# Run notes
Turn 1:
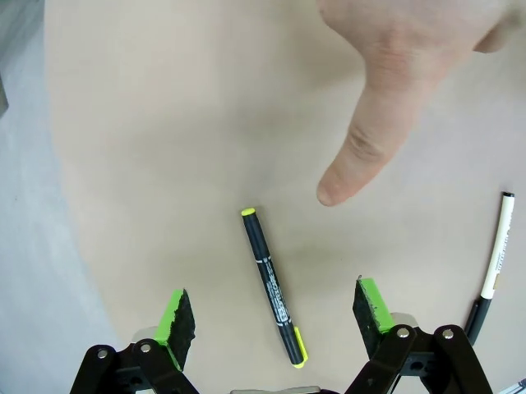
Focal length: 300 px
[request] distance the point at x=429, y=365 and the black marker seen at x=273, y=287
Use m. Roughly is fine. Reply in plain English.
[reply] Between the point at x=429, y=365 and the black marker seen at x=273, y=287, the distance is 0.12 meters.
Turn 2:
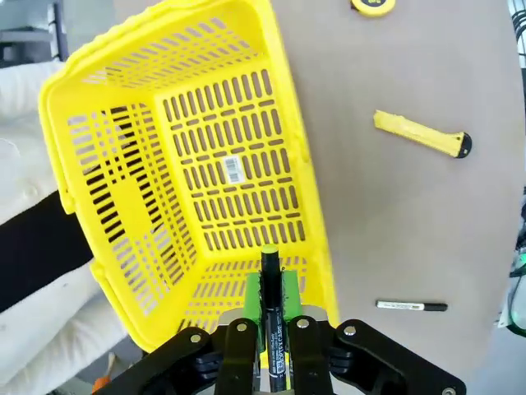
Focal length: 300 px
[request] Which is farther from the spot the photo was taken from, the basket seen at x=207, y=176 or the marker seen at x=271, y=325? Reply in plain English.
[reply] Of the basket seen at x=207, y=176 and the marker seen at x=271, y=325, the more distant from the viewpoint is the basket.
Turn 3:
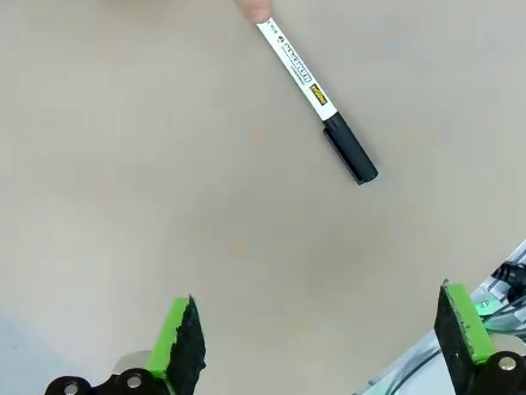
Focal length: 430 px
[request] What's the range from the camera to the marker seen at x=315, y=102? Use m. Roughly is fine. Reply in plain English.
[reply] The camera's distance to the marker seen at x=315, y=102 comes out to 0.27 meters.
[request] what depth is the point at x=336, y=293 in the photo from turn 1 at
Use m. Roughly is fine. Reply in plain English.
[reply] In camera coordinates, the point at x=336, y=293 in the photo from turn 1 has a depth of 0.20 meters.
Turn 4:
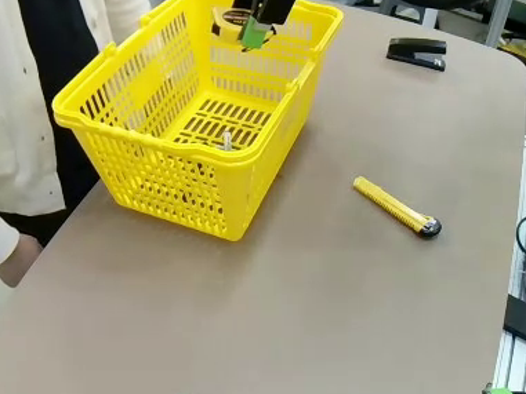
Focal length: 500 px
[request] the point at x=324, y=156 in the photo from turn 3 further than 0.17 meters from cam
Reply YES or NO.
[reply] YES
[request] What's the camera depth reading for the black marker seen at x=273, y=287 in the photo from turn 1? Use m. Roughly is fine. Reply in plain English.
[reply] The black marker seen at x=273, y=287 in the photo from turn 1 sits 0.20 meters from the camera.
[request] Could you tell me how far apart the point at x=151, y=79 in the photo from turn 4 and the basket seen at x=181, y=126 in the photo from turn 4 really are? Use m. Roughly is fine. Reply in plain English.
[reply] Measured in 3D, the distance from the point at x=151, y=79 in the photo from turn 4 to the basket seen at x=181, y=126 in the photo from turn 4 is 0.11 meters.
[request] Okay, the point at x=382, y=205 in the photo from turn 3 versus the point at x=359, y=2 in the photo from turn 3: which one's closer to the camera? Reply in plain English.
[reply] Of the point at x=382, y=205 in the photo from turn 3 and the point at x=359, y=2 in the photo from turn 3, the camera is closer to the point at x=359, y=2 in the photo from turn 3.
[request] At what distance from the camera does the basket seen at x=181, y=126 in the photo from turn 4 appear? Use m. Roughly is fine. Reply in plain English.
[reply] The depth of the basket seen at x=181, y=126 in the photo from turn 4 is 0.79 meters.
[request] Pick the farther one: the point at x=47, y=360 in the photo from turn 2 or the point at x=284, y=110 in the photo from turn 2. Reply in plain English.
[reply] Between the point at x=284, y=110 in the photo from turn 2 and the point at x=47, y=360 in the photo from turn 2, the one that lies farther from the camera is the point at x=47, y=360 in the photo from turn 2.
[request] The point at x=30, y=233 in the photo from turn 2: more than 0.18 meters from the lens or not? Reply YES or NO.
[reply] YES
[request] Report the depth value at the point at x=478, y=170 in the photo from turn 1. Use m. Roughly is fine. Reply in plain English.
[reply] The camera depth at the point at x=478, y=170 in the photo from turn 1 is 0.18 meters.
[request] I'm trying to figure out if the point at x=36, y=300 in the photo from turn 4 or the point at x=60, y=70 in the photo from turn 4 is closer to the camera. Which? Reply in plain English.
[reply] Of the point at x=36, y=300 in the photo from turn 4 and the point at x=60, y=70 in the photo from turn 4, the camera is closer to the point at x=36, y=300 in the photo from turn 4.
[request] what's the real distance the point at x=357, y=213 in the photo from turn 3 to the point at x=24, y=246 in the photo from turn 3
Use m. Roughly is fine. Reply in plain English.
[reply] As the crow flies, the point at x=357, y=213 in the photo from turn 3 to the point at x=24, y=246 in the photo from turn 3 is 0.27 meters.
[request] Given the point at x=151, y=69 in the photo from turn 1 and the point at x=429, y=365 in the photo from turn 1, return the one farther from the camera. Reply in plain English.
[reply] Of the pair the point at x=151, y=69 in the photo from turn 1 and the point at x=429, y=365 in the photo from turn 1, the one farther out is the point at x=151, y=69 in the photo from turn 1.
